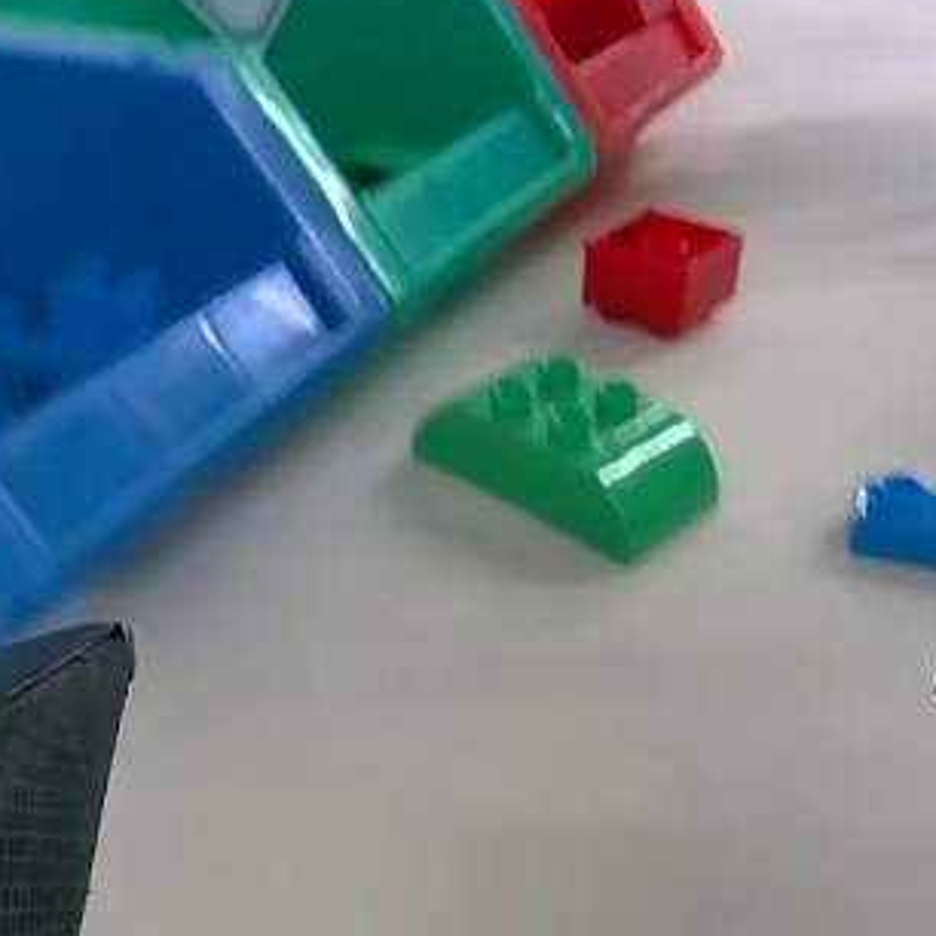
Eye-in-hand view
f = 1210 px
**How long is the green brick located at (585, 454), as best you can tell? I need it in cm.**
about 5.7 cm

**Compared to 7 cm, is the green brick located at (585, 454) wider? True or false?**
false

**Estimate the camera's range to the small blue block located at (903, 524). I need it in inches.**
about 9.6 in

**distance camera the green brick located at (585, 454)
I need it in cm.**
about 24.9 cm

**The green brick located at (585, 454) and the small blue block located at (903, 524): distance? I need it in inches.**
about 2.6 in

